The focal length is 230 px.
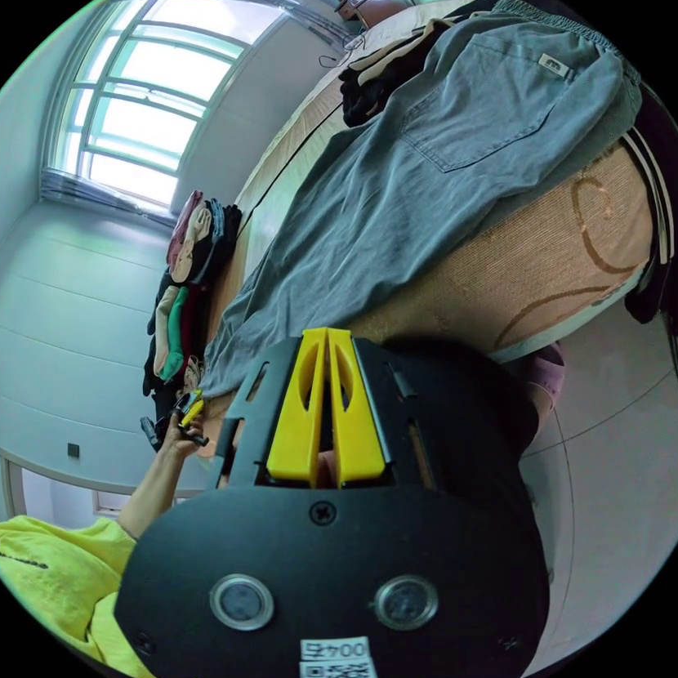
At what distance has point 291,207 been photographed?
406 mm

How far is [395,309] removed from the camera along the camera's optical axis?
22.2 cm

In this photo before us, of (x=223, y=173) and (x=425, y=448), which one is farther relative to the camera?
(x=223, y=173)

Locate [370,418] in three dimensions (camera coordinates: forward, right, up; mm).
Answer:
(74, 11, -27)

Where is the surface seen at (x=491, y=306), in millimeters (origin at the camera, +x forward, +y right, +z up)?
(188, 143, 30)

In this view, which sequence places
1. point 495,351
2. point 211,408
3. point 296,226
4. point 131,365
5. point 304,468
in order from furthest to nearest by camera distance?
point 131,365 → point 211,408 → point 296,226 → point 495,351 → point 304,468

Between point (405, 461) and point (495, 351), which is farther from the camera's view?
point (495, 351)

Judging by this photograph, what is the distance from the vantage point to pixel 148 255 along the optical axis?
6.219 ft

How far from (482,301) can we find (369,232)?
142mm

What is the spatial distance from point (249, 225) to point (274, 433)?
996mm

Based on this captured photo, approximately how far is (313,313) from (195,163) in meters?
2.597

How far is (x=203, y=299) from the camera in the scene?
1.086 m

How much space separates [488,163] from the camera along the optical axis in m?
0.136

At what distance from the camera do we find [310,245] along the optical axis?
36.9 cm

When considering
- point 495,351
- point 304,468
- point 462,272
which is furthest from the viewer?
point 495,351

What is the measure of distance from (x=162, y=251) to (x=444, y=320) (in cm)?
294.4

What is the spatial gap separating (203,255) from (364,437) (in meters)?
1.156

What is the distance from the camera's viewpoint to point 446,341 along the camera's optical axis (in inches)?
9.04

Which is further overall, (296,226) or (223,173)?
(223,173)

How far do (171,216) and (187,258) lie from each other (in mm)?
1939

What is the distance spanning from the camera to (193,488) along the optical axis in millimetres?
1435

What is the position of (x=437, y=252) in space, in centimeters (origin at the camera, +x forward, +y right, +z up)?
(16.9, 8.0, 7.0)

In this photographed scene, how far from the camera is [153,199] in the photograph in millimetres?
1837
